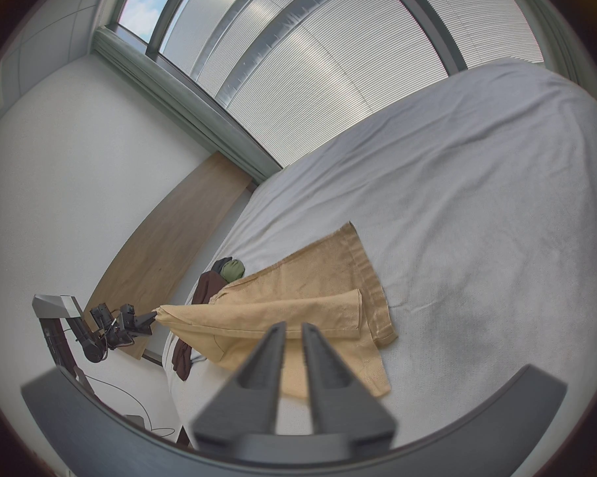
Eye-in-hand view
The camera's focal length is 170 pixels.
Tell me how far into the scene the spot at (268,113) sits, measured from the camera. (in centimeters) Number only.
103.0
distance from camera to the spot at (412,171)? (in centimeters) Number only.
31.3
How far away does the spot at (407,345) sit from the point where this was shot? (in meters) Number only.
0.157
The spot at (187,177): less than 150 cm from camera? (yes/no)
yes
